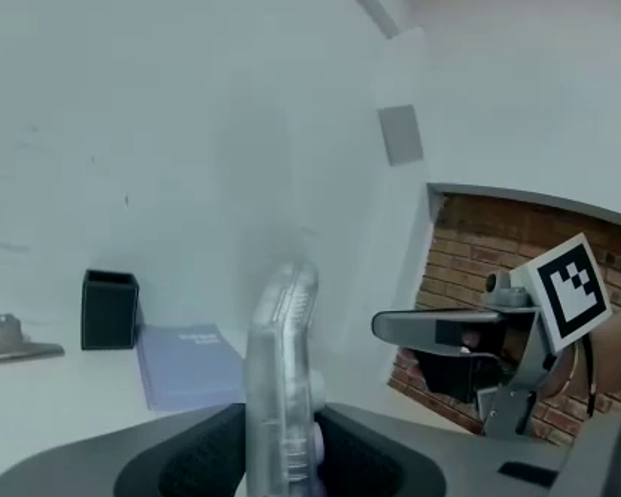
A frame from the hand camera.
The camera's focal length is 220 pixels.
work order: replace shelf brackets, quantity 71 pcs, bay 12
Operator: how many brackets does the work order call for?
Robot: 71 pcs
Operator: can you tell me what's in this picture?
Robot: a gripper holds a clear plastic item in front of a white wall, with a purple notebook and a black holder behind it and another gripper with a square black and white marker on the right.
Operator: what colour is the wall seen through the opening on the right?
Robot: the wall there is brown brick.
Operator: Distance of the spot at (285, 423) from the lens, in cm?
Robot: 6.3 cm.
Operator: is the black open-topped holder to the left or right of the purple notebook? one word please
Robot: left
